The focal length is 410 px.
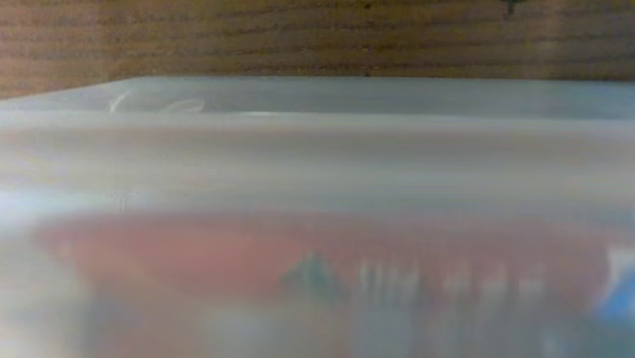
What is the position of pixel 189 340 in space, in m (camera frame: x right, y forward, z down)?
(-0.025, 0.080, 0.032)

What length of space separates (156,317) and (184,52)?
0.207 ft

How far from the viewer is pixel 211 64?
0.340 ft

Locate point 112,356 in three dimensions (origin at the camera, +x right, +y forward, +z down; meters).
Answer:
(-0.040, 0.078, 0.034)

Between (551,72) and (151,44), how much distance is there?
0.322 ft

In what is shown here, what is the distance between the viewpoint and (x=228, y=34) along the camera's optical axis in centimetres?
10.1

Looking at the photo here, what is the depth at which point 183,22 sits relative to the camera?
10.1 centimetres

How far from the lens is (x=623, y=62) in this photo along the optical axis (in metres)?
0.096

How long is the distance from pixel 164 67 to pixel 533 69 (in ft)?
0.299

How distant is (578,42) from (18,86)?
142mm

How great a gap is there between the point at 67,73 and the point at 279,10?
5.8 cm

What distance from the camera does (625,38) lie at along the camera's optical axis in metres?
0.094

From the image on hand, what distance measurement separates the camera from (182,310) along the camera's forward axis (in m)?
0.083

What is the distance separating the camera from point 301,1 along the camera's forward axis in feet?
0.318

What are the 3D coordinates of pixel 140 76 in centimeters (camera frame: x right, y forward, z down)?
(-4.6, 10.6, -2.7)

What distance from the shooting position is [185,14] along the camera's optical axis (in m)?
0.100

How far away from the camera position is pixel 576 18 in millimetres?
94

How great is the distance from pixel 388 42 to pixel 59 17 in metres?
0.082
